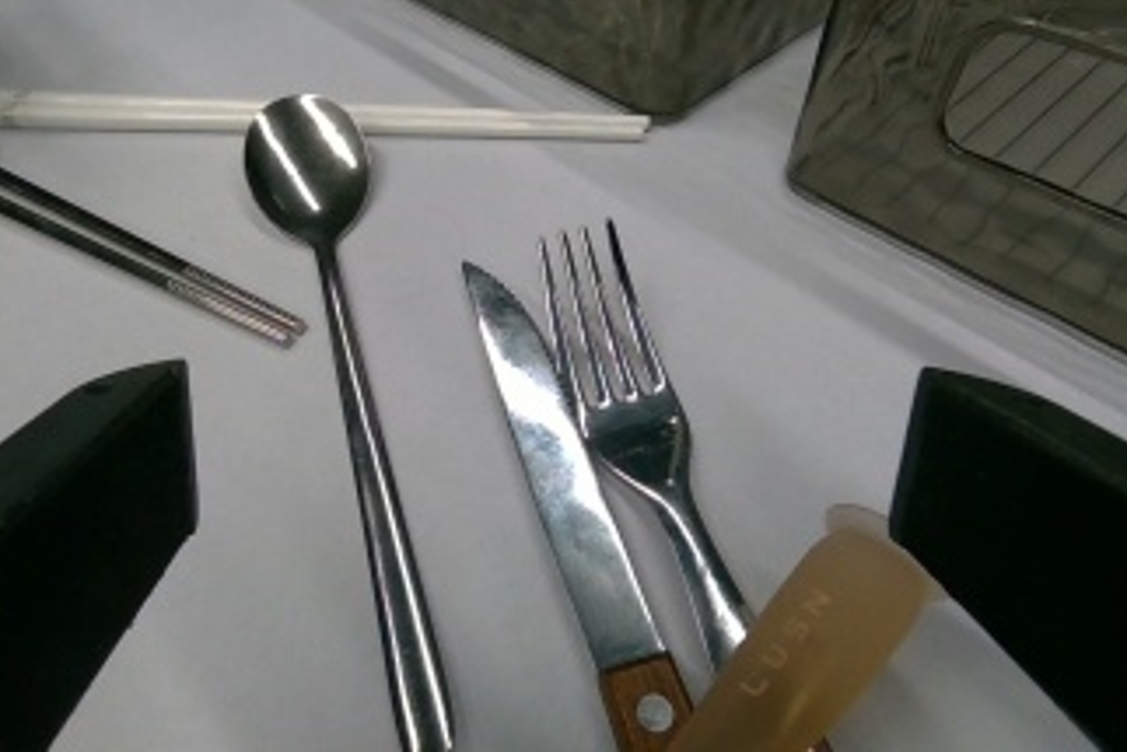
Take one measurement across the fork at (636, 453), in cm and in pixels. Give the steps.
Real span ≈ 2.0 cm
Edge pixels: (604, 465), (689, 434)
Span in the image = √((689 − 604)² + (465 − 434)²) = 90 px
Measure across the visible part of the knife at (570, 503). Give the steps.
Real span ≈ 1.3 cm
Edge pixels: (539, 514), (598, 494)
Span in the image = √((598 − 539)² + (514 − 494)²) = 62 px
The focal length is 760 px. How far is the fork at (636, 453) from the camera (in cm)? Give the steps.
Distance from the camera = focal length × real span ÷ span in the image = 760 × 2.0 ÷ 90 = 16.9 cm
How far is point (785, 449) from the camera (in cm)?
16.0
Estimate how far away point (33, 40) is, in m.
0.31
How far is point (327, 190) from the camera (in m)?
0.22
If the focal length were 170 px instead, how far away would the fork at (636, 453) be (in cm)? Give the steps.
Distance from the camera = focal length × real span ÷ span in the image = 170 × 2.0 ÷ 90 = 3.8 cm
